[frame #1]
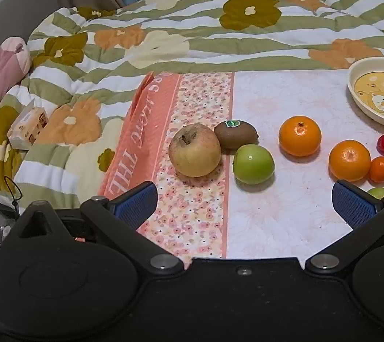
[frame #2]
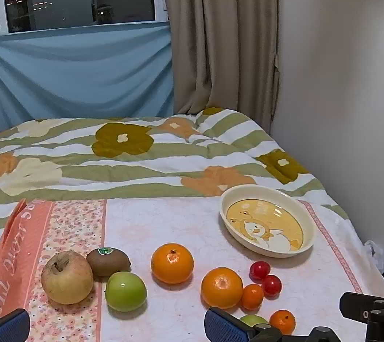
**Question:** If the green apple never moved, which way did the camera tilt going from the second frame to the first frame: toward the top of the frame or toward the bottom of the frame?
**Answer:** toward the bottom of the frame

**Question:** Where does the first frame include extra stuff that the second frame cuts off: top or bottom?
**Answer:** bottom

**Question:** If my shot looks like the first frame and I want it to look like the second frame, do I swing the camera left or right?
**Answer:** right

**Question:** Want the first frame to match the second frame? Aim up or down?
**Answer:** up

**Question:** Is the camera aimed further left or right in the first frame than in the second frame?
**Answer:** left

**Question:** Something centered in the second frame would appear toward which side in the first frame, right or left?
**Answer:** right

